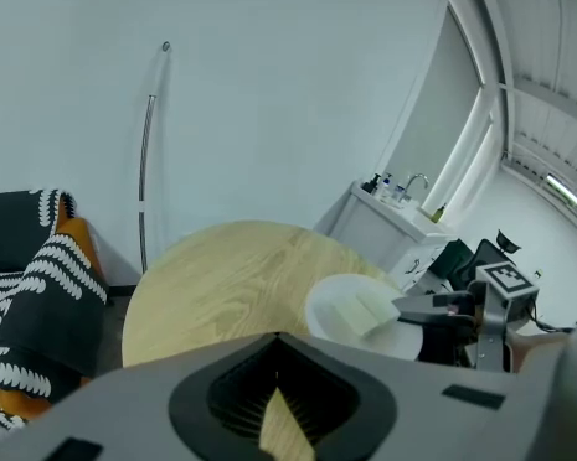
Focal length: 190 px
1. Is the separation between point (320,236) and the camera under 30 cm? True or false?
False
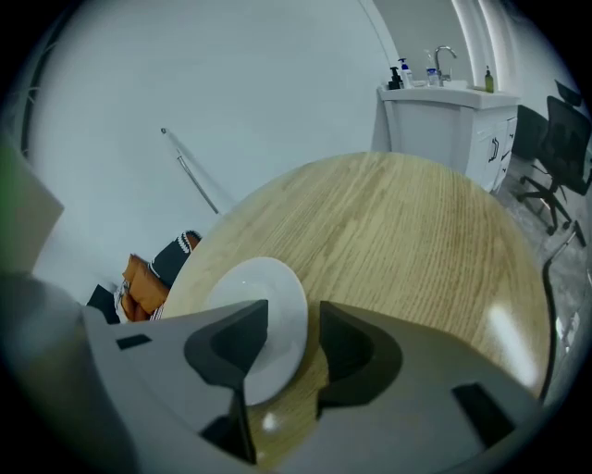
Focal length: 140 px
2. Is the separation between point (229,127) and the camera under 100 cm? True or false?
True
